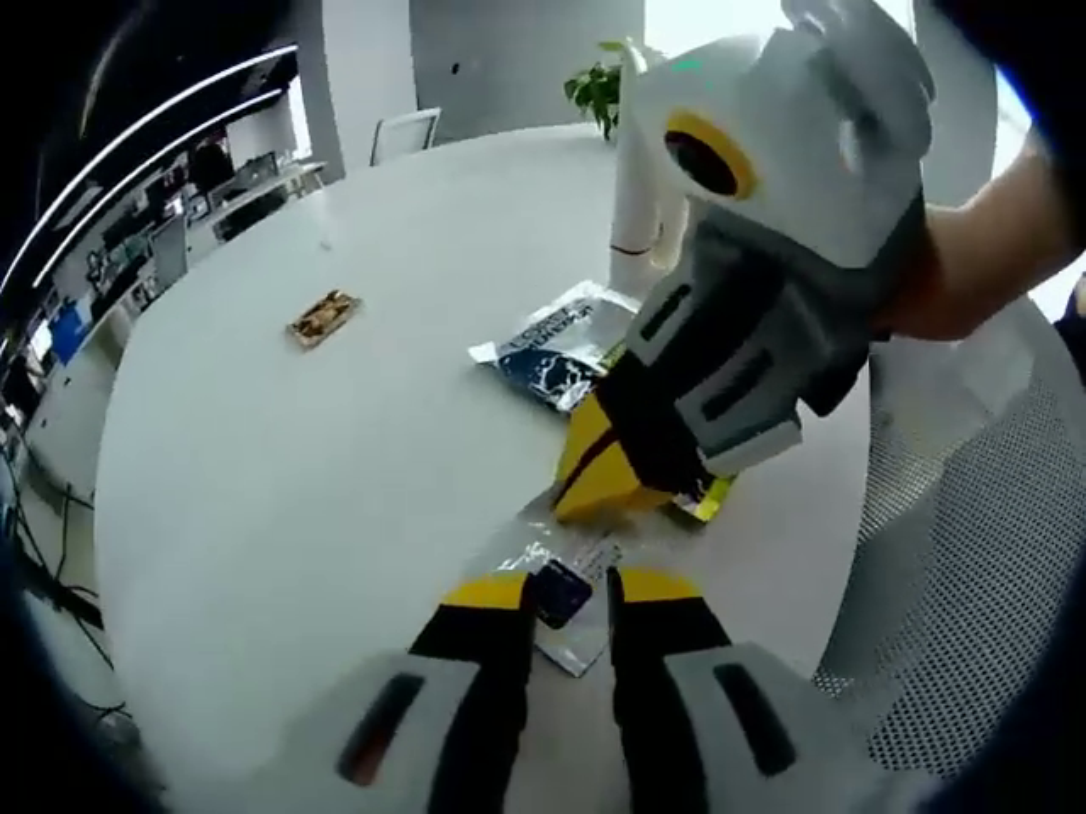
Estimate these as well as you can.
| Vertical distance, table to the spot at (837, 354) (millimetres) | 96 |
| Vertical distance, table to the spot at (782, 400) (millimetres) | 81 |
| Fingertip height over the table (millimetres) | 16 |
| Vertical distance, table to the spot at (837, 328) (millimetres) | 101 |
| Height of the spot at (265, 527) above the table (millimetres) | 0 |
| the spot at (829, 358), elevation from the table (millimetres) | 95 |
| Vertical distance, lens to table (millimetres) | 144 |
